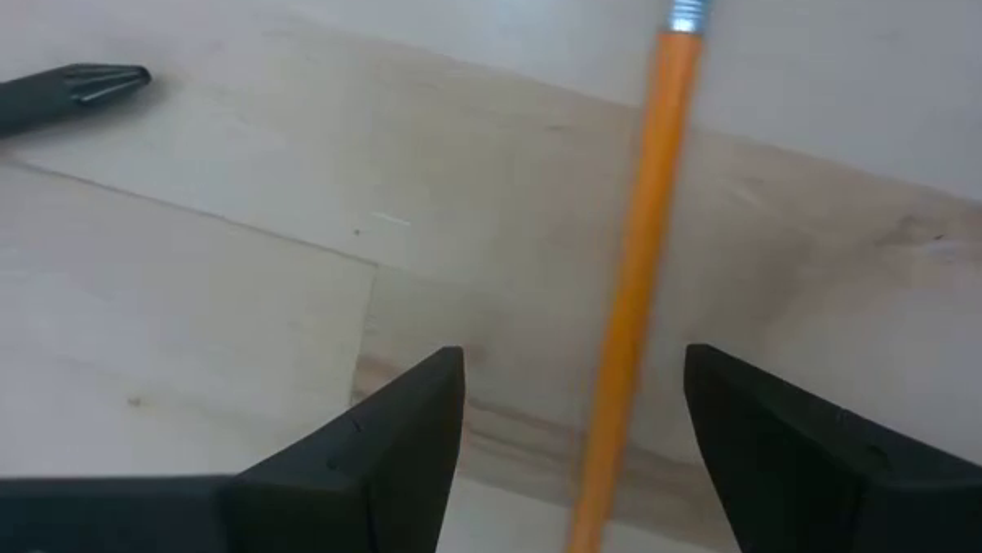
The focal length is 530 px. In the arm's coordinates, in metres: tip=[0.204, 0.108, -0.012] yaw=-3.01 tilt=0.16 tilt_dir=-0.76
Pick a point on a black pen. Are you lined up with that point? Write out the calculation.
Black pen: at (67, 92)
Going straight down, the gripper lands at: (575, 361)
Error right in the image ≈ -0.101 m
Error up in the image ≈ 0.054 m
Image right, in the arm's axes = (cos(yaw), sin(yaw)) = (cos(-3.01), sin(-3.01)) = (-0.991, -0.131)
Image up, in the arm's axes = (-sin(yaw), cos(yaw)) = (0.131, -0.991)
Move = error right · image right + error up · image up = -0.101 · (-0.991, -0.131) + 0.054 · (0.131, -0.991) = (0.107, -0.040) m
New position = tip + move = (0.204, 0.108) + (0.107, -0.040) = (0.311, 0.068) m
Distance to move = √(0.107² + (-0.040)²) = 0.114 m
Lined up (within 0.02 m)? 0.114 ≥ 0.02, so no
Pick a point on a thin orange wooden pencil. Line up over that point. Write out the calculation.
Thin orange wooden pencil: at (679, 46)
Going straight down, the gripper lands at: (575, 361)
Error right in the image ≈ 0.017 m
Error up in the image ≈ 0.061 m
Image right, in the arm's axes = (cos(yaw), sin(yaw)) = (cos(-3.01), sin(-3.01)) = (-0.991, -0.131)
Image up, in the arm's axes = (-sin(yaw), cos(yaw)) = (0.131, -0.991)
Move = error right · image right + error up · image up = 0.017 · (-0.991, -0.131) + 0.061 · (0.131, -0.991) = (-0.009, -0.063) m
New position = tip + move = (0.204, 0.108) + (-0.009, -0.063) = (0.195, 0.045) m
Distance to move = √((-0.009)² + (-0.063)²) = 0.064 m
Lined up already (within 0.02 m)? 0.064 ≥ 0.02, so no
